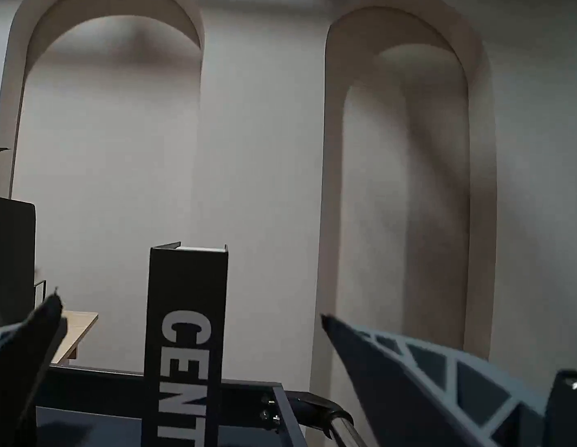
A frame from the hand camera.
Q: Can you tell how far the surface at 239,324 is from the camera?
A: Roughly 149.3 cm.
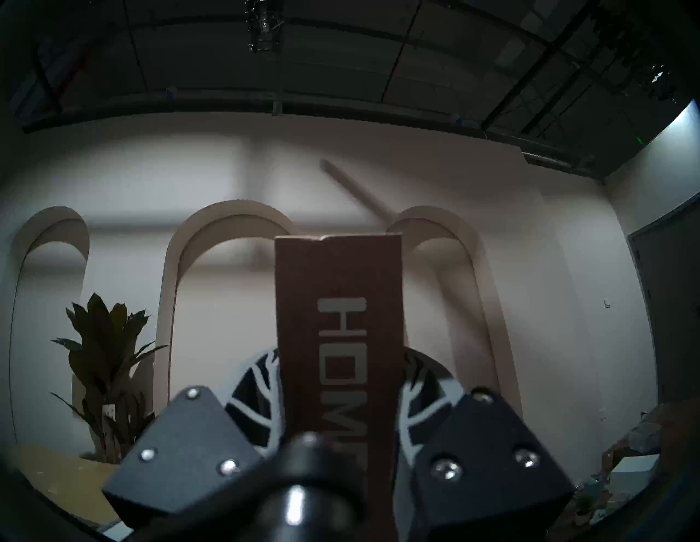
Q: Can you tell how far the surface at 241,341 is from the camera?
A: Roughly 151.5 cm.
